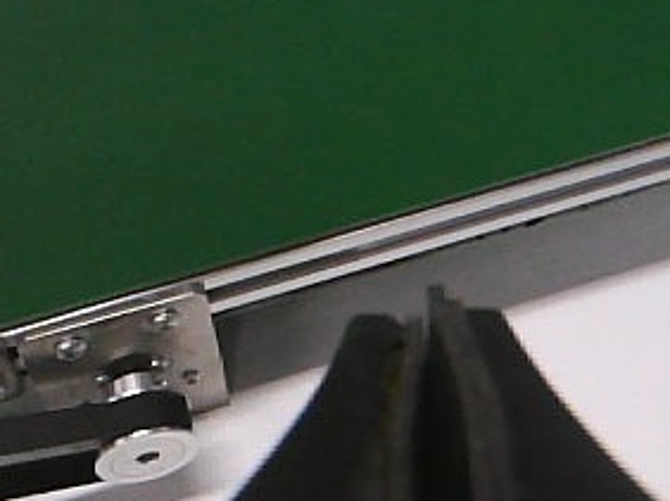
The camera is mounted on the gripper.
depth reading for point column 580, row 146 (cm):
32.9
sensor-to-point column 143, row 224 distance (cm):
32.6
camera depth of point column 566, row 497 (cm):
8.4
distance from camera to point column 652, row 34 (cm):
34.8
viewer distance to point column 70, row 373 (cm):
32.5
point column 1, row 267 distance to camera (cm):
32.1
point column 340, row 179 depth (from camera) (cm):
32.9
